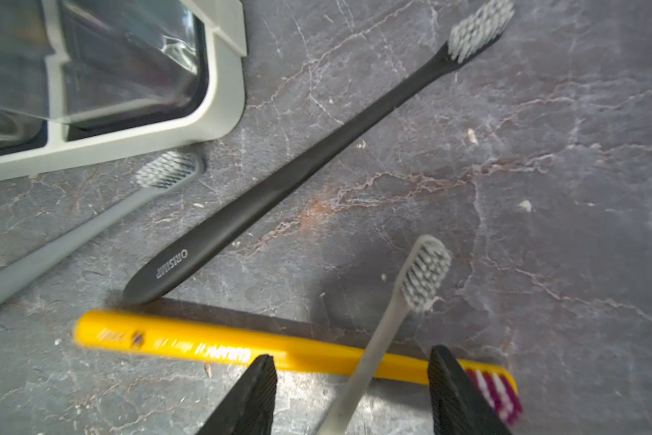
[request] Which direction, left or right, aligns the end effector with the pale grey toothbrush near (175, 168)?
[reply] Left
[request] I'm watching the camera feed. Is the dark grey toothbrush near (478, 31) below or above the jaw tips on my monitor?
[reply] Above
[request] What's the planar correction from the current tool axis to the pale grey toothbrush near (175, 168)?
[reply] 6.9 centimeters to the left, 5.3 centimeters up
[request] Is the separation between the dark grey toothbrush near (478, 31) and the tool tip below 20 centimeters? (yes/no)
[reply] Yes
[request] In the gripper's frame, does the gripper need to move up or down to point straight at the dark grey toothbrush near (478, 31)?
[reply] Up
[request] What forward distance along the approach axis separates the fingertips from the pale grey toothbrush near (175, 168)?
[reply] 4.6 centimeters
